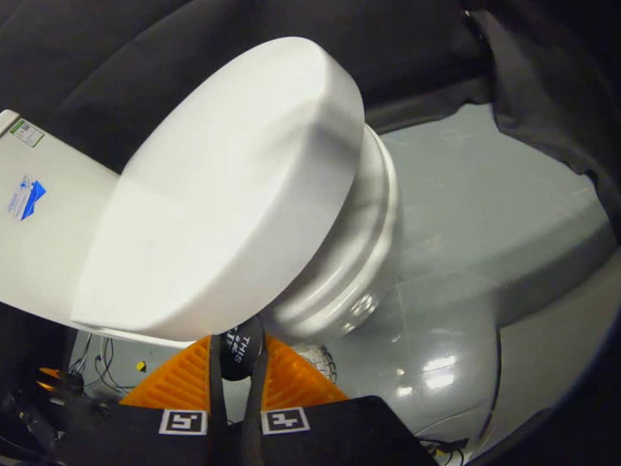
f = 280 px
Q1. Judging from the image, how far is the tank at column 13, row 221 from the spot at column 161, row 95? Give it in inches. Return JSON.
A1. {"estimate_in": 19.2}

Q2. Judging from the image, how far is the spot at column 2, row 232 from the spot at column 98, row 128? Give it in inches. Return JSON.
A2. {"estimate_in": 20.6}

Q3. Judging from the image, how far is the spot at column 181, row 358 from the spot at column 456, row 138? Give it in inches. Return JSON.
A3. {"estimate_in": 23.9}

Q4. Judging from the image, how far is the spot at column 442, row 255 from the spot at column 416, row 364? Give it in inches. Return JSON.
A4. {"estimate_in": 8.0}

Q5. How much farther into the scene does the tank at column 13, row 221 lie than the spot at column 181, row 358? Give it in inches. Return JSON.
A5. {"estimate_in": 5.7}

